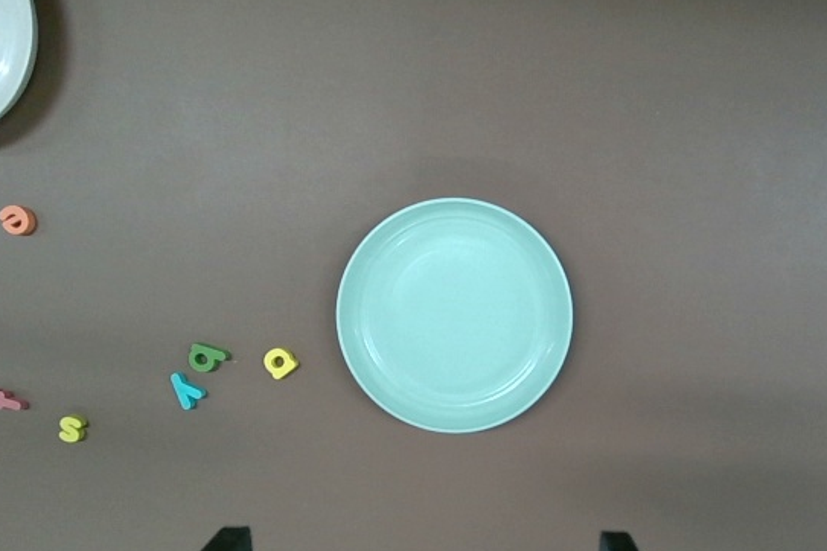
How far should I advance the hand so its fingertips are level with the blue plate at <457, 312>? 35.4 cm
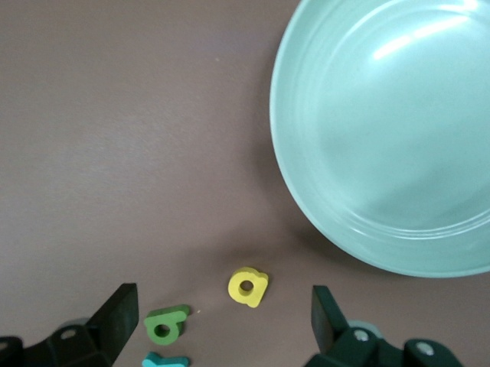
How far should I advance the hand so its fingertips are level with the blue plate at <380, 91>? 3.0 cm
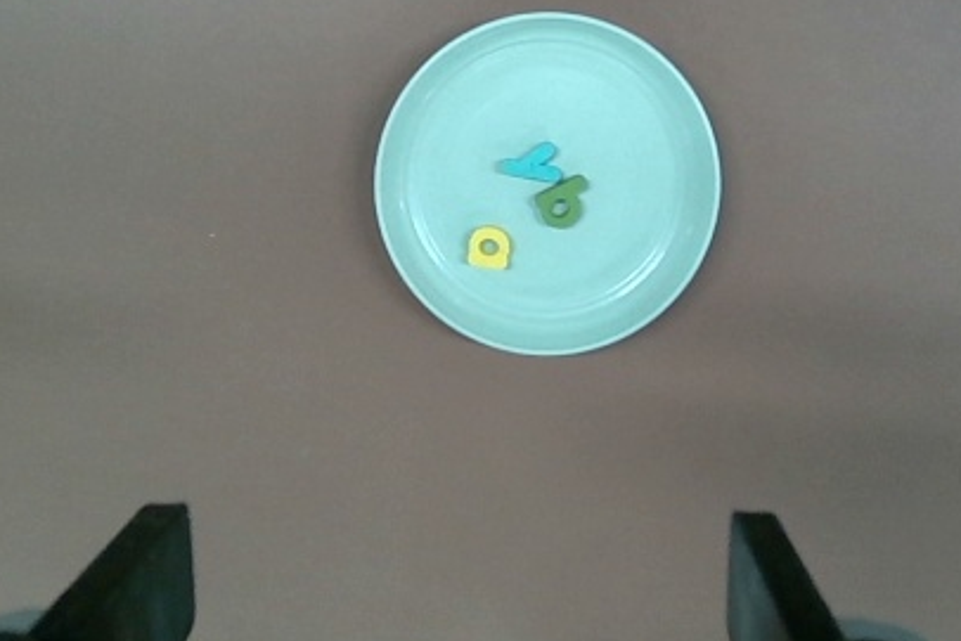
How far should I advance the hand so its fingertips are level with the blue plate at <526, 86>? 38.2 cm
